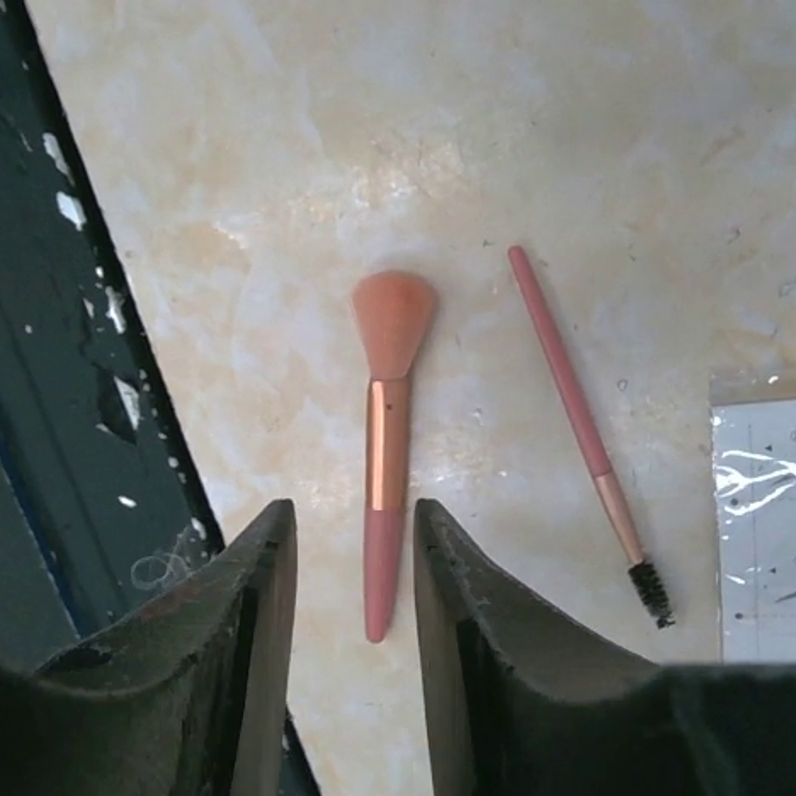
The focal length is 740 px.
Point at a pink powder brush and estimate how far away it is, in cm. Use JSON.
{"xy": [392, 293], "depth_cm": 20.5}
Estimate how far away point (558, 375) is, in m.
0.200
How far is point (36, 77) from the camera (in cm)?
21.0
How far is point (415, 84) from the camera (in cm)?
18.8
